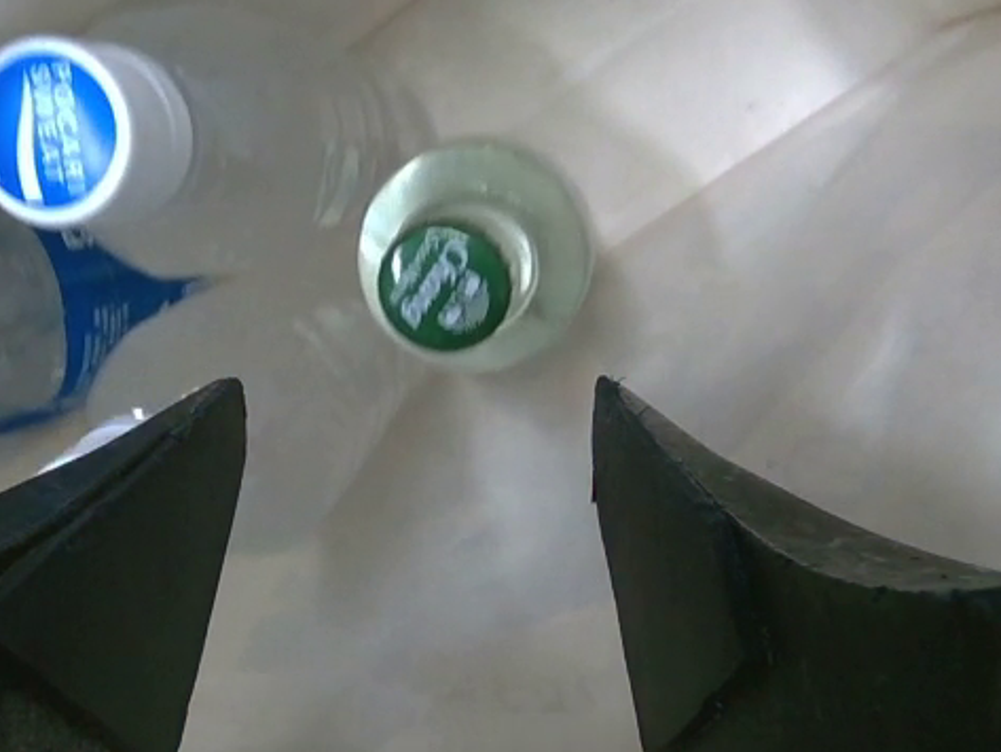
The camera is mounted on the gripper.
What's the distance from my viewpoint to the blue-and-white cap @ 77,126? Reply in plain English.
The camera is 130 mm from the blue-and-white cap @ 77,126.
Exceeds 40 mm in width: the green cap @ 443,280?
no
